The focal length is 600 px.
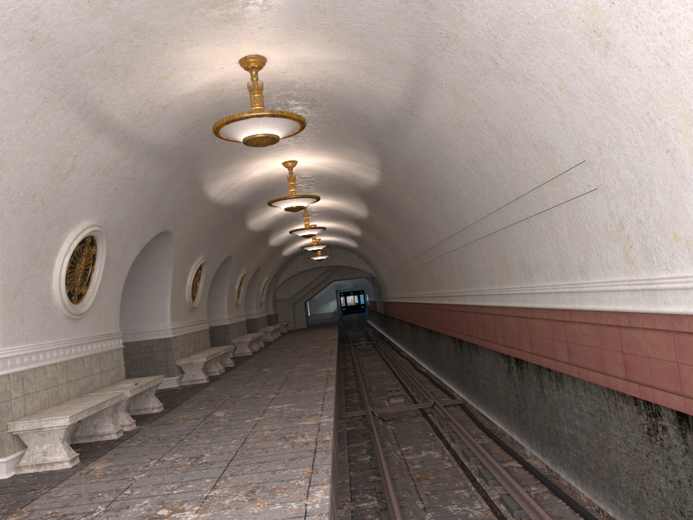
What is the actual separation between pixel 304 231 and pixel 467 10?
37.9 ft

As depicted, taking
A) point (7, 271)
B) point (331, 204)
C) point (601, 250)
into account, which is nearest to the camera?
point (601, 250)

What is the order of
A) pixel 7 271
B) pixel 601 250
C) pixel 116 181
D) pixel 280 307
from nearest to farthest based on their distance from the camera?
pixel 601 250 < pixel 7 271 < pixel 116 181 < pixel 280 307

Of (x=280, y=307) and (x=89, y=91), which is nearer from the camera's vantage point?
(x=89, y=91)

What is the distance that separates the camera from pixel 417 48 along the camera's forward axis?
5.54 metres

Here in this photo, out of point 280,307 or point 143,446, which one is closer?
point 143,446

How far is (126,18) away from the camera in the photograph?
5.02 meters

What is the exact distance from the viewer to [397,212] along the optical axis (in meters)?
13.3

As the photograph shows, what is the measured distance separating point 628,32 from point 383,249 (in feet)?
56.4

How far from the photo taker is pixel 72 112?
572 cm

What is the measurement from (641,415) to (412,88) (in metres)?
3.89

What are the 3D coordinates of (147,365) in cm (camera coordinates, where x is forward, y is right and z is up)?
(1175, -389, -206)

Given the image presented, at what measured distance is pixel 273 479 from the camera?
15.2ft

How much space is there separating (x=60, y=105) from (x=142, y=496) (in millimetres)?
3512

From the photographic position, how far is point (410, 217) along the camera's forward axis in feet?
41.3

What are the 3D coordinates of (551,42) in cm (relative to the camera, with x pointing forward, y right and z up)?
(412, 141, 149)

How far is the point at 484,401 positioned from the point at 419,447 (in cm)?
174

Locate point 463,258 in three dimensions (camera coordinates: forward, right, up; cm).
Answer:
(1014, 197, 3)

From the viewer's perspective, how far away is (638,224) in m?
4.29

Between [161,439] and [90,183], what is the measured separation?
3.05m

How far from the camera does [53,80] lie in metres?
5.15

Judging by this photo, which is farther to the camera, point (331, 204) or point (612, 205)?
point (331, 204)

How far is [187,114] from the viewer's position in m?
7.41
